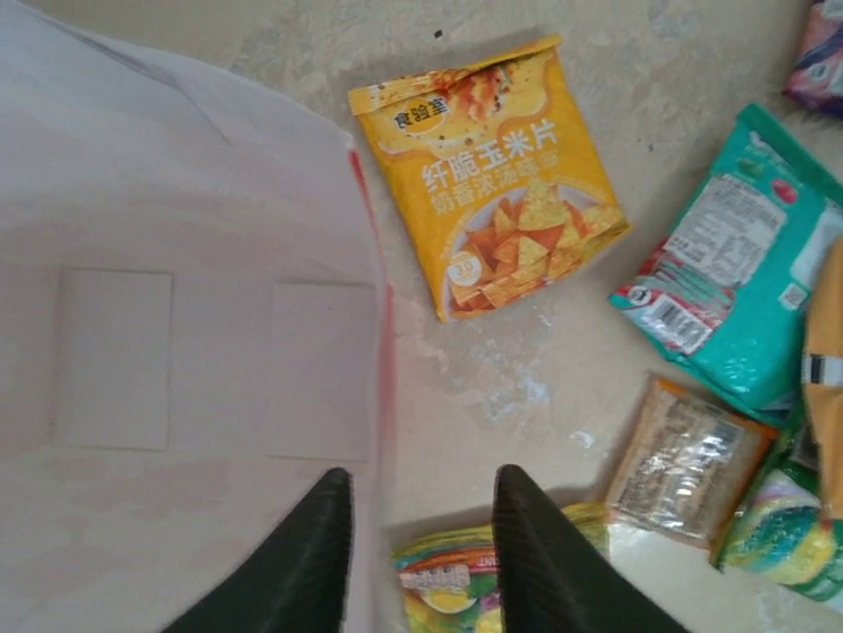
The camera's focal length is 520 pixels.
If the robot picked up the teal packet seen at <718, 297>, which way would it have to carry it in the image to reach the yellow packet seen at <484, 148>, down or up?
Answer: up
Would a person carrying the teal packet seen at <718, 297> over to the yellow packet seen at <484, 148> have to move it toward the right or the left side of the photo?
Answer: left
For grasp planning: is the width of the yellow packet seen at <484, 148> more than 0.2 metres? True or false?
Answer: false
